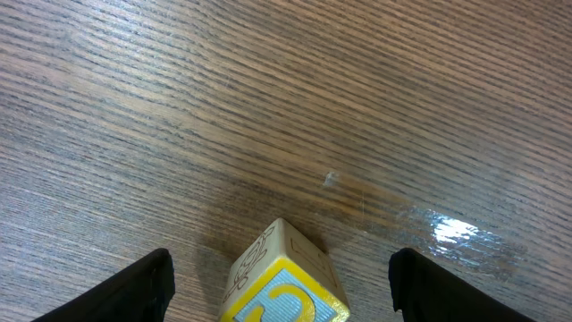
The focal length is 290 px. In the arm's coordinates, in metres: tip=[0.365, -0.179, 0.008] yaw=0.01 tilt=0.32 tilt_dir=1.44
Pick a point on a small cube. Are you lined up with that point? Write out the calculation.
Small cube: at (267, 267)
Spot straight below the gripper: (284, 264)
Gap right in the image ~ -0.005 m
Gap up in the image ~ 0.005 m
Image right, in the arm's axes = (cos(yaw), sin(yaw)) = (cos(0.01), sin(0.01)) = (1.000, 0.010)
Image up, in the arm's axes = (-sin(yaw), cos(yaw)) = (-0.010, 1.000)
Move = gap right * image right + gap up * image up = -0.005 * (1.000, 0.010) + 0.005 * (-0.010, 1.000) = (-0.005, 0.005) m
Target = tip + move = (0.365, -0.179) + (-0.005, 0.005) = (0.360, -0.174) m
Distance to move = sqrt((-0.005)**2 + 0.005**2) = 0.007 m
Lined up (within 0.02 m)? 0.007 < 0.02, so yes
